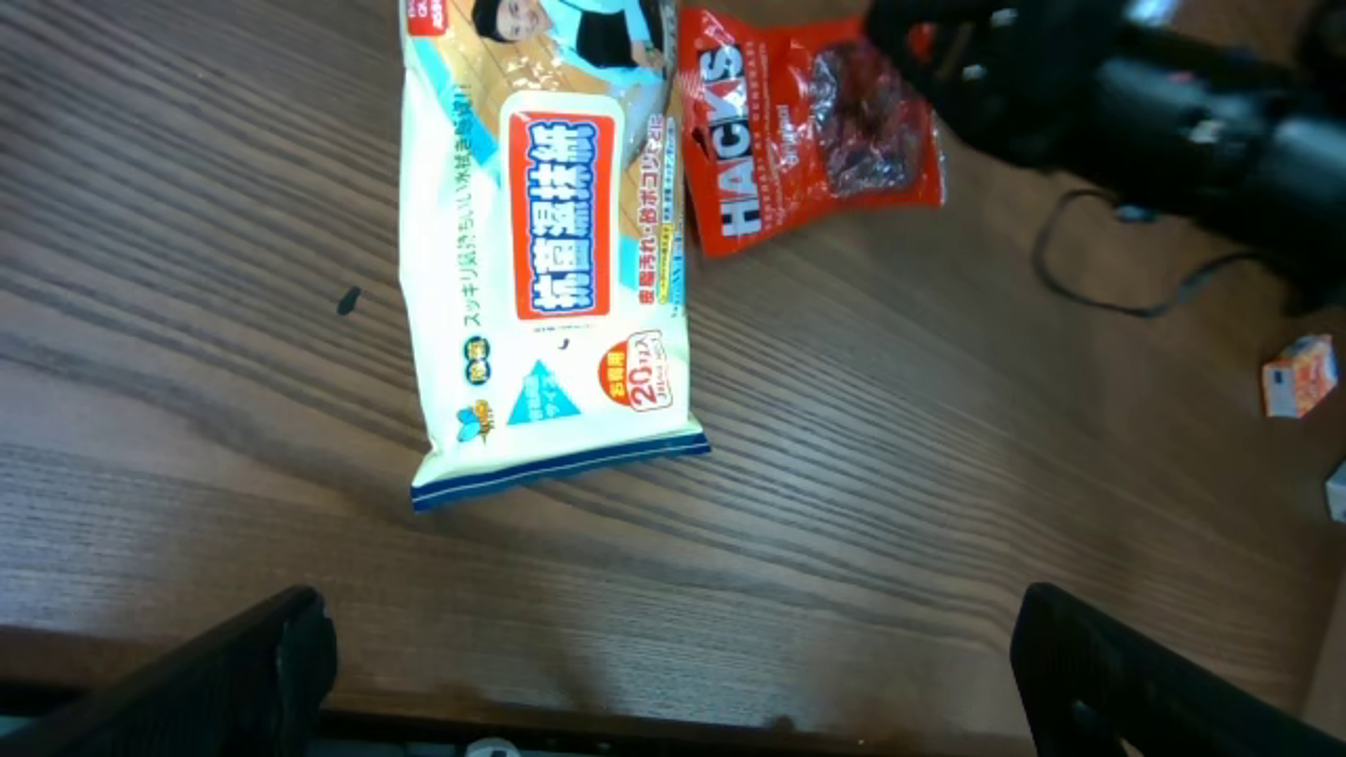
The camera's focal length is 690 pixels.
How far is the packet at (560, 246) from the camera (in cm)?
29.2
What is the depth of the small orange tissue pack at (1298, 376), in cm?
60.1
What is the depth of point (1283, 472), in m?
0.64
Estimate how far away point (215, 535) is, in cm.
26.6
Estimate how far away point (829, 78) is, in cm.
33.5
